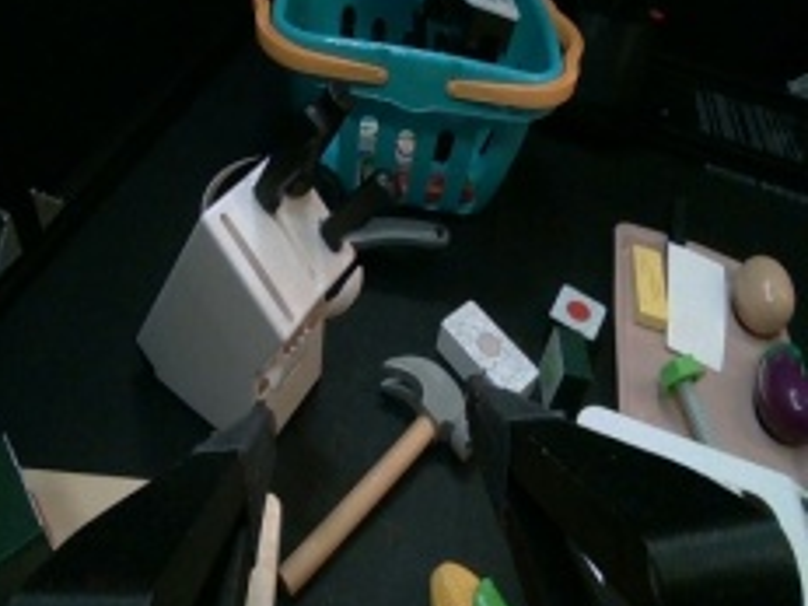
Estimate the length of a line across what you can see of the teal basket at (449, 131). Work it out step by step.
Real size ≈ 21.9 cm
Edges: (260, 36), (544, 112)
Size in the image = √((544 − 260)² + (112 − 36)²) = 294 px
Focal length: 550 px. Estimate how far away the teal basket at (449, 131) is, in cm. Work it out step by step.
Depth = focal length × real size ÷ size in the image = 550 × 21.9 ÷ 294 = 41.0 cm
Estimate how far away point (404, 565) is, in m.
0.324
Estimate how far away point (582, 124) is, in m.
0.598
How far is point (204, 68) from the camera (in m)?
0.595
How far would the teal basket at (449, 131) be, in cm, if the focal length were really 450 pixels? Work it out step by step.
Depth = focal length × real size ÷ size in the image = 450 × 21.9 ÷ 294 = 33.5 cm
